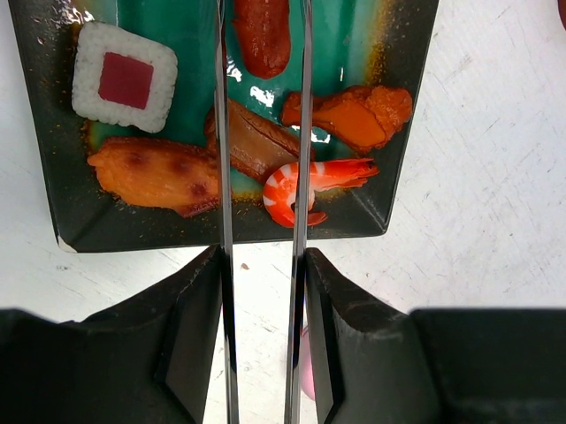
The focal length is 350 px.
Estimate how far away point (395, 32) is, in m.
0.193
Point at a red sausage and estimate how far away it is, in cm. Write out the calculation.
Location: (262, 19)
Edge pixels: (238, 39), (289, 39)
Size in pixels = 289 - 238 = 51 px
True size ≈ 2.5 cm
Distance = focal length * true size / size in pixels = 350 * 2.5 / 51 = 17.2 cm
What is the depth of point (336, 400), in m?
0.069
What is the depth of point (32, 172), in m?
0.196
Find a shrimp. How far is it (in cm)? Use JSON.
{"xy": [340, 172], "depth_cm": 20.7}
